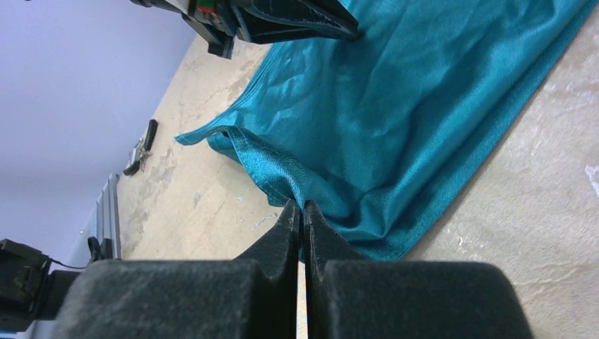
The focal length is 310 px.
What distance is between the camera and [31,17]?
47.7 cm

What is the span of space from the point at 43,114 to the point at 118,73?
146 millimetres

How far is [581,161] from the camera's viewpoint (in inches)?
4.57

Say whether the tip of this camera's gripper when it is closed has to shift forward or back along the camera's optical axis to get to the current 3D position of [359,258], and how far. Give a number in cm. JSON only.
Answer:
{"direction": "back", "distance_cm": 6.8}

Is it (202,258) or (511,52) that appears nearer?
(511,52)

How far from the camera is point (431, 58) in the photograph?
0.175 meters

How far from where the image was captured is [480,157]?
142 mm

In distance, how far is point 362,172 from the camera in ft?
0.602

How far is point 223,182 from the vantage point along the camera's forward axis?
30.7 centimetres

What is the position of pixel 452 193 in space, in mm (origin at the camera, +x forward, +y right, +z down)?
(145, 70, 9)

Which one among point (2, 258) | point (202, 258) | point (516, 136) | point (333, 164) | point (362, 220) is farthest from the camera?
point (2, 258)

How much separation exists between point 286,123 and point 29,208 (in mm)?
649

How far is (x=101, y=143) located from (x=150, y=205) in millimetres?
273

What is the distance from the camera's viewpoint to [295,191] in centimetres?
15.9

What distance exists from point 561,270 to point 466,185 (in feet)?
0.157

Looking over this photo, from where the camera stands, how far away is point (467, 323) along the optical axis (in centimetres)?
3.0

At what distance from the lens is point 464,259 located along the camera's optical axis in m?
0.134

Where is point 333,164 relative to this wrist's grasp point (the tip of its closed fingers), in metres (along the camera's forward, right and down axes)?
(0.051, 0.020, -0.022)

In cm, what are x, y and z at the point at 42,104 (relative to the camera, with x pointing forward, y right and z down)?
(53.3, -46.2, -12.3)

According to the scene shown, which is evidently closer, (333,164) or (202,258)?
(333,164)

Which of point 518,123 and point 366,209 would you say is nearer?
point 518,123

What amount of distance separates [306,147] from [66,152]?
586 mm

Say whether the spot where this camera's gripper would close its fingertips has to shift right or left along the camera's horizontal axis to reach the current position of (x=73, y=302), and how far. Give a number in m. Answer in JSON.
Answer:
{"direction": "left", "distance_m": 0.022}

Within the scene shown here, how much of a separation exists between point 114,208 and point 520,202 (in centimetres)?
61.6

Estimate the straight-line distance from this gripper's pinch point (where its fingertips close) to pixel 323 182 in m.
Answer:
0.039

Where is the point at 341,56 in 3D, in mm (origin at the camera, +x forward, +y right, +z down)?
(234, 28, -91)

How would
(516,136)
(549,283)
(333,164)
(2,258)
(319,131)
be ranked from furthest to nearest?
(2,258)
(319,131)
(333,164)
(516,136)
(549,283)
